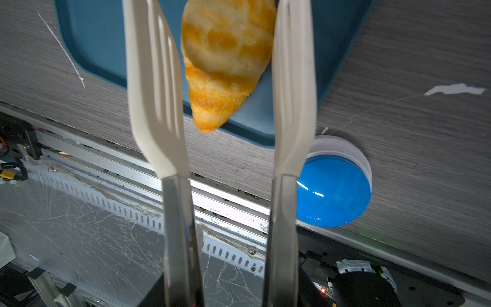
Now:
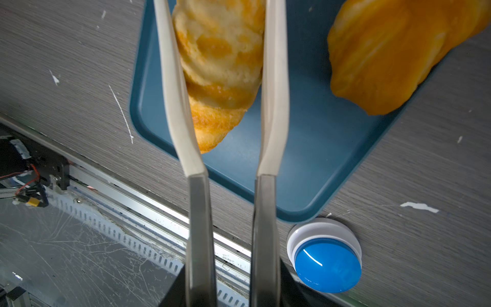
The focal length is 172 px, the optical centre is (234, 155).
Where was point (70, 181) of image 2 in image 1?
[42, 149]
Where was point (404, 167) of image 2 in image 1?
[429, 29]
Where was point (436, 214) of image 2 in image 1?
[480, 96]
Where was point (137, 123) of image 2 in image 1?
[78, 54]
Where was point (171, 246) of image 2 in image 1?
[154, 205]
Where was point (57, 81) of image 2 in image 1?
out of view
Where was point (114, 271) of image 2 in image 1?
[110, 240]
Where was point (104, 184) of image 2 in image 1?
[75, 147]
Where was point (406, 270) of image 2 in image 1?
[435, 189]
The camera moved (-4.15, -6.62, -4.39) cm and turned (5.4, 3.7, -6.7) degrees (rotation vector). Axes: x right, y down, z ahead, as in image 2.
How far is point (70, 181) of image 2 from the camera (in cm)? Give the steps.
In image 1: (42, 149)
Lens distortion: small
Corrected for the turn = (42, 149) rotated by (-5.4, -3.7, 6.7) degrees = (18, 141)
Disparity in x = 18 − 70 = -52 px
Pixels from centre = 18 − 234 = -216 px
Depth = (focal length × move right − pixels from centre × move ahead) ÷ disparity = (172 × (-4.15) − (-216) × (-4.39)) ÷ (-52) = (-713.8 − 948.24) ÷ (-52) = -1662.04 ÷ (-52) = 32.0 cm
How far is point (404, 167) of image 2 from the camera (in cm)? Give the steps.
In image 1: (429, 29)
Lens distortion: small, but non-square pixels can throw off triangulation
Depth ≈ 17.9 cm
